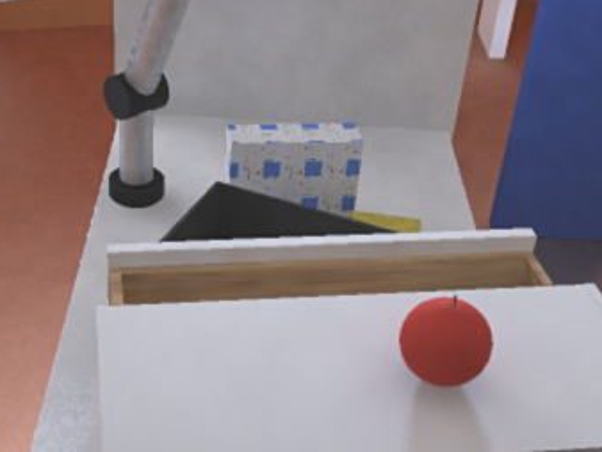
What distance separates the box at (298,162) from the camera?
162 cm
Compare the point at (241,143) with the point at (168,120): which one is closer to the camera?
the point at (241,143)
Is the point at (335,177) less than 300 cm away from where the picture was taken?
yes
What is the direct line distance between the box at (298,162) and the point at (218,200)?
20 cm
